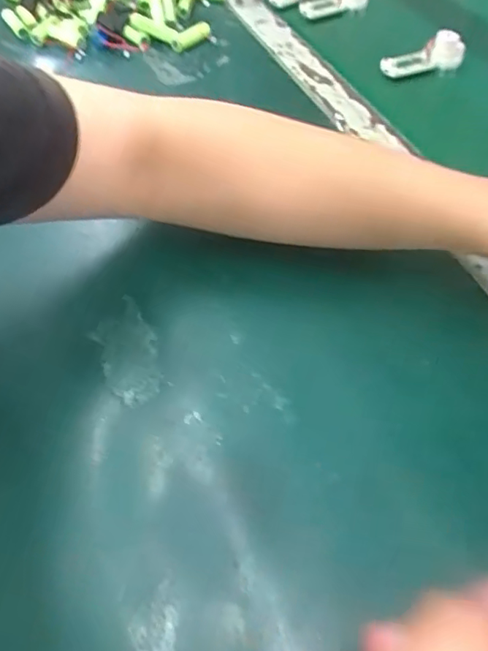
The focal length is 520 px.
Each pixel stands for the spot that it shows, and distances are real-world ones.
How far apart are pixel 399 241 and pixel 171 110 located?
0.554 feet

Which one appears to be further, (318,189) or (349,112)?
(349,112)

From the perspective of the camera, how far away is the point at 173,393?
0.31m

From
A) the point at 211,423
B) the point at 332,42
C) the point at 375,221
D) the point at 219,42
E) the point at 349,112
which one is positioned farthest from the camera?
the point at 332,42

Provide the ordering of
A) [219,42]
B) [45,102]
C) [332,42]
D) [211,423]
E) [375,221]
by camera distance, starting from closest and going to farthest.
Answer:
1. [45,102]
2. [211,423]
3. [375,221]
4. [219,42]
5. [332,42]

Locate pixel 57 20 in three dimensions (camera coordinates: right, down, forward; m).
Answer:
(-0.201, -0.328, 0.560)

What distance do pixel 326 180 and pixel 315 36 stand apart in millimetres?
422

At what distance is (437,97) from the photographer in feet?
1.93

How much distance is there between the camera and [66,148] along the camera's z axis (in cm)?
26.5

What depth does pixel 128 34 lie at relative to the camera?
56.3cm

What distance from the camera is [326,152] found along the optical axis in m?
0.33

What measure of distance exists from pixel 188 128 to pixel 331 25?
1.370 feet

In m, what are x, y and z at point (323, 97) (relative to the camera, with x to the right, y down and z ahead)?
(0.079, -0.224, 0.513)

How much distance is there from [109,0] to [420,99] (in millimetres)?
366

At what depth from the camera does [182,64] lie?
540 mm

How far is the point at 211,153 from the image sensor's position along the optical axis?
0.33 meters

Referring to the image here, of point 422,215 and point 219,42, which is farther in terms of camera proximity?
point 219,42

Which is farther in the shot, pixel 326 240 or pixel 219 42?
pixel 219 42

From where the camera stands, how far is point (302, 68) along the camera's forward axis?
54.3 cm

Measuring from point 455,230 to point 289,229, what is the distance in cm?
10.5

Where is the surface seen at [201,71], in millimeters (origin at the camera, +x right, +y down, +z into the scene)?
(-43, -262, 538)

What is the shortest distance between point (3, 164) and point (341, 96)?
0.38m

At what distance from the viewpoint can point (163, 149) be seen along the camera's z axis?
32.0cm
